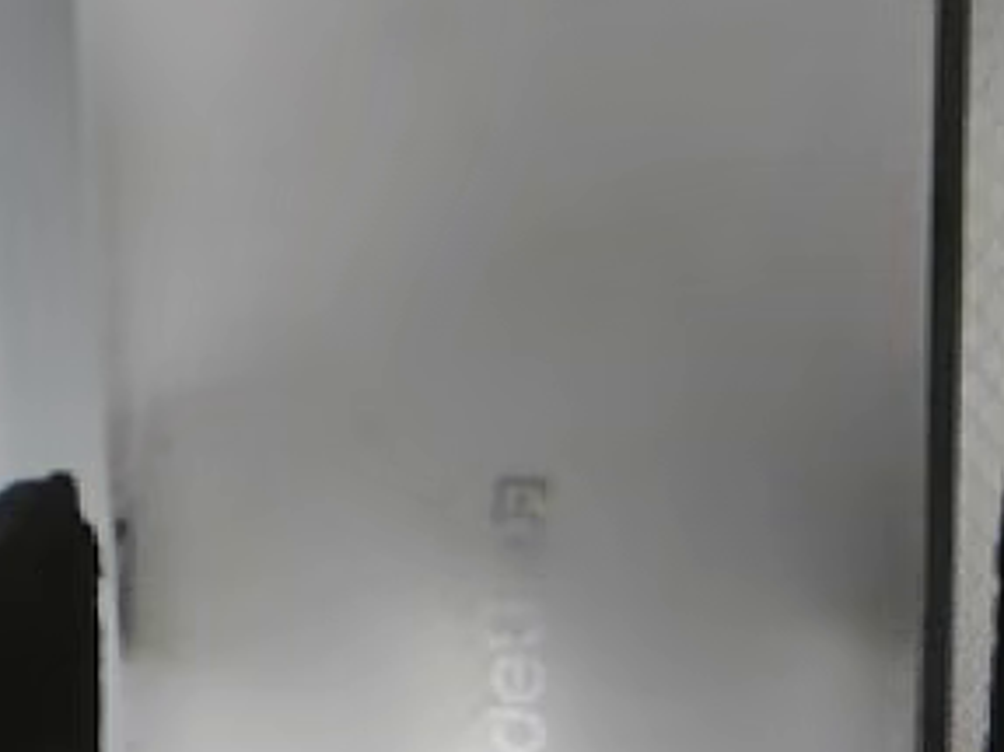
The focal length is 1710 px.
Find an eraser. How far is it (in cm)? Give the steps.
Pixel: (515, 403)
Endpoints: (110, 417), (921, 417)
Span in pixels = 921 - 110 = 811 px
Actual span ≈ 6.3 cm
Depth = focal length * actual span / span in pixels = 1710 * 6.3 / 811 = 13.3 cm
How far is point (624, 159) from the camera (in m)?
0.131
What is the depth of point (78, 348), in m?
0.160
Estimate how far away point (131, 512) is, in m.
0.135
